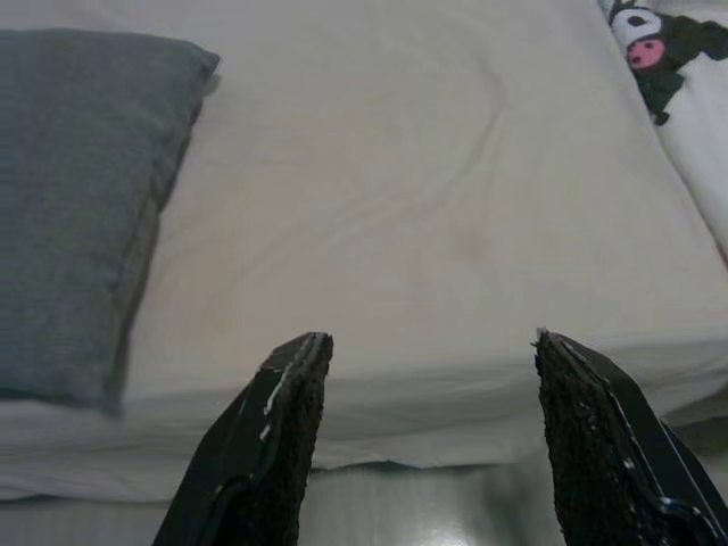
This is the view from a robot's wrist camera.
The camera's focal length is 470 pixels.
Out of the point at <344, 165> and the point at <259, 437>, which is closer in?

The point at <259, 437> is the nearer one.

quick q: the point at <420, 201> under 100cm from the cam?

yes

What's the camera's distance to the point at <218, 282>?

About 44.2cm from the camera.

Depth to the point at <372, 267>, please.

Depth: 45.9cm.

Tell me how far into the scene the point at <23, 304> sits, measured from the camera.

Around 34.4cm.

